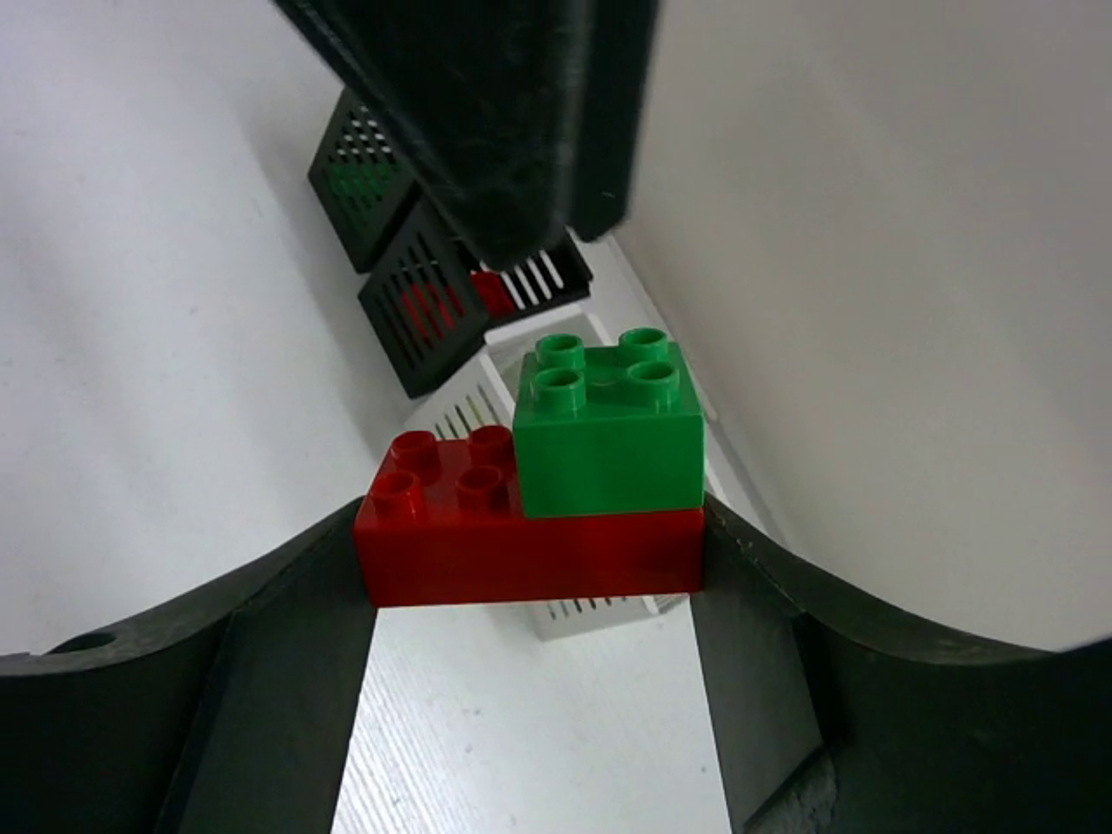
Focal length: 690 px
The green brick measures 3.1 centimeters across.
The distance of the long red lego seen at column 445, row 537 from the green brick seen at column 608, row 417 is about 3.7 centimeters.
